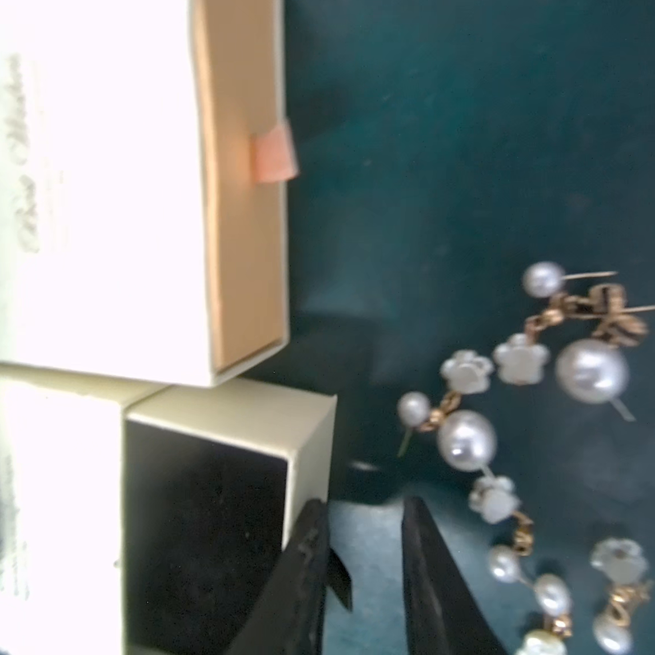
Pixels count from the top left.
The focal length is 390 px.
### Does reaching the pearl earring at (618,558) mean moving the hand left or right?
Right.

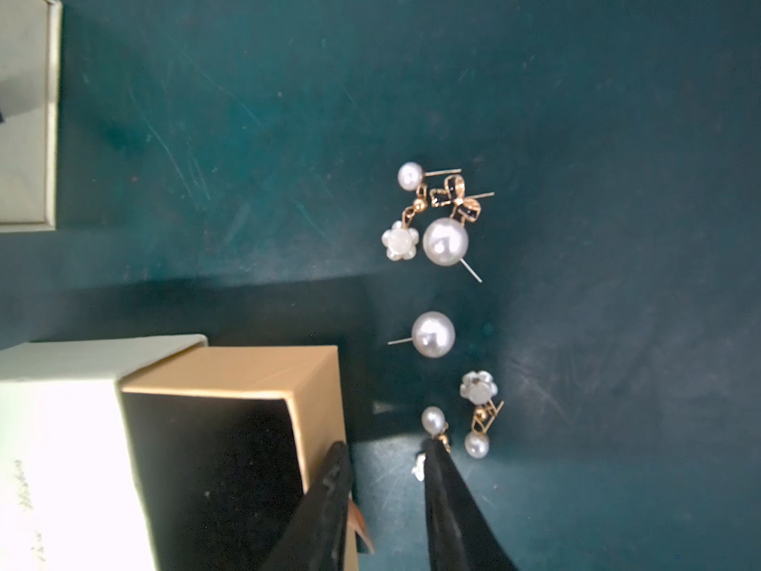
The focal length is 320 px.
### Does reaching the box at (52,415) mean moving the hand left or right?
Left.

